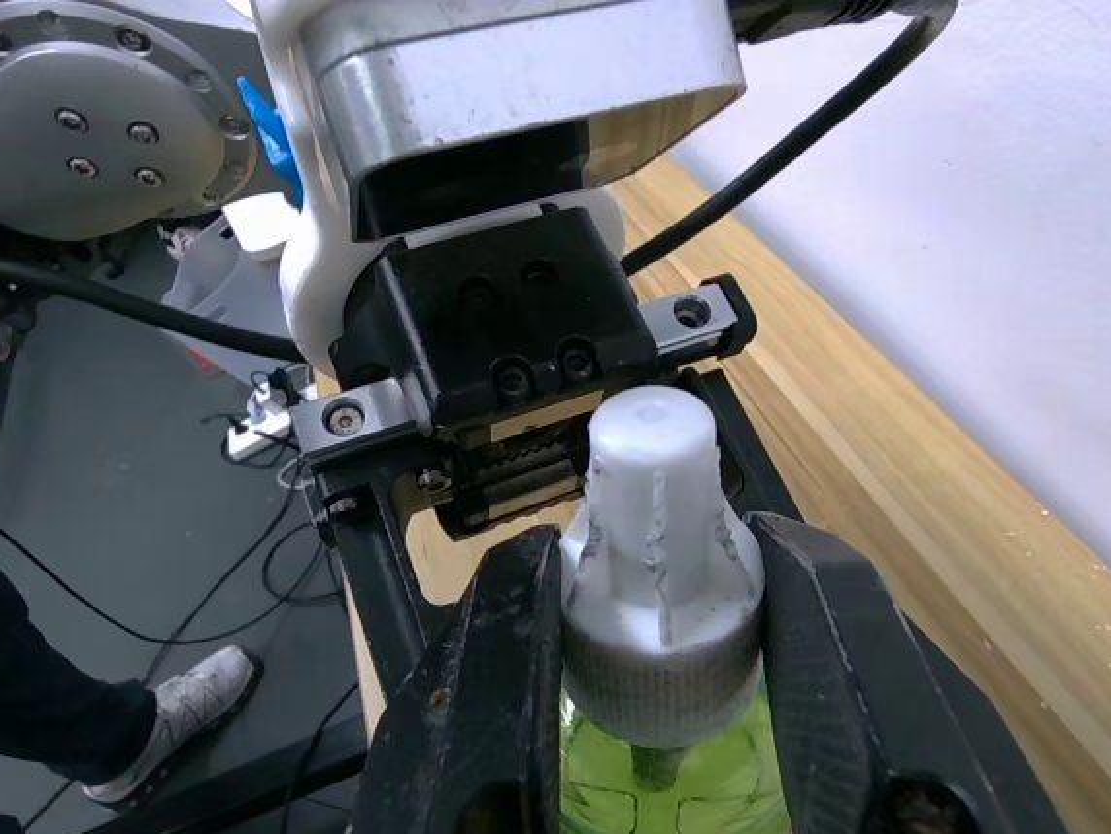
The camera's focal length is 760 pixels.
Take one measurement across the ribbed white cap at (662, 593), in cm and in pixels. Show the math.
True size ≈ 4.4 cm
Endpoints: (657, 385), (667, 748)
Size in pixels = √((667 - 657)² + (748 - 385)²) = 363 px
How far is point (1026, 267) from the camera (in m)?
0.27
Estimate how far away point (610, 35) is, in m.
0.07
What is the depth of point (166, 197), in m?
0.19
